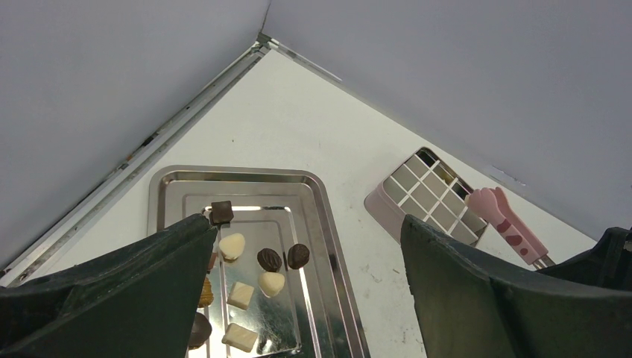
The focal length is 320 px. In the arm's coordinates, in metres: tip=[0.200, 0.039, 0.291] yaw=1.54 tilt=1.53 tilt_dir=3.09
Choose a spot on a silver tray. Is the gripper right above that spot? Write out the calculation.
Silver tray: at (305, 324)
Spot straight below the gripper: (216, 337)
Offset right in the image ≈ 0.106 m
Offset up in the image ≈ 0.025 m
Image right, in the arm's axes = (cos(yaw), sin(yaw)) = (cos(1.54), sin(1.54)) = (0.031, 1.000)
Image up, in the arm's axes = (-sin(yaw), cos(yaw)) = (-1.000, 0.031)
Move = offset right × image right + offset up × image up = 0.106 × (0.031, 1.000) + 0.025 × (-1.000, 0.031) = (-0.022, 0.107) m
Target = tip + move = (0.200, 0.039) + (-0.022, 0.107) = (0.178, 0.146) m
Distance to move = √((-0.022)² + 0.107²) = 0.109 m
Lined up (within 0.02 m)? 0.109 ≥ 0.02, so no
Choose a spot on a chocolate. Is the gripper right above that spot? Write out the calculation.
Chocolate: at (268, 259)
Spot straight below the gripper: (216, 337)
Offset right in the image ≈ 0.048 m
Offset up in the image ≈ 0.098 m
Image right, in the arm's axes = (cos(yaw), sin(yaw)) = (cos(1.54), sin(1.54)) = (0.031, 1.000)
Image up, in the arm's axes = (-sin(yaw), cos(yaw)) = (-1.000, 0.031)
Move = offset right × image right + offset up × image up = 0.048 × (0.031, 1.000) + 0.098 × (-1.000, 0.031) = (-0.097, 0.051) m
Target = tip + move = (0.200, 0.039) + (-0.097, 0.051) = (0.103, 0.090) m
Distance to move = √((-0.097)² + 0.051²) = 0.110 m
Lined up (within 0.02 m)? 0.110 ≥ 0.02, so no
